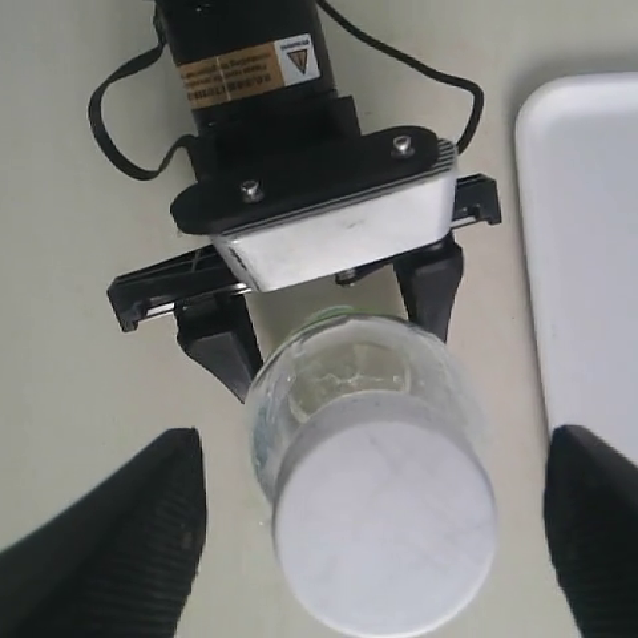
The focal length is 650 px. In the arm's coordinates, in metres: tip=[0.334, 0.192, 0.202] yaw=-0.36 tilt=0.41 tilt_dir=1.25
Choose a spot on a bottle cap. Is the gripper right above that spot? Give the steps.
Bottle cap: pixel (386, 533)
Going straight down, the gripper lands at: (379, 478)
Gap right in the picture ≈ 0.002 m
Gap up in the picture ≈ -0.007 m
Picture right, in the arm's axes = (cos(yaw), sin(yaw)) = (cos(-0.36), sin(-0.36)) = (0.936, -0.352)
Picture up, in the arm's axes = (-sin(yaw), cos(yaw)) = (0.352, 0.936)
Move = gap right × picture right + gap up × picture up = 0.002 × (0.936, -0.352) + (-0.007) × (0.352, 0.936) = (-0.001, -0.007) m
Goal = tip + move = (0.334, 0.192) + (-0.001, -0.007) = (0.333, 0.185) m
Distance to move = √((-0.001)² + (-0.007)²) = 0.007 m
Lined up (within 0.02 m)? 0.007 < 0.02, so yes
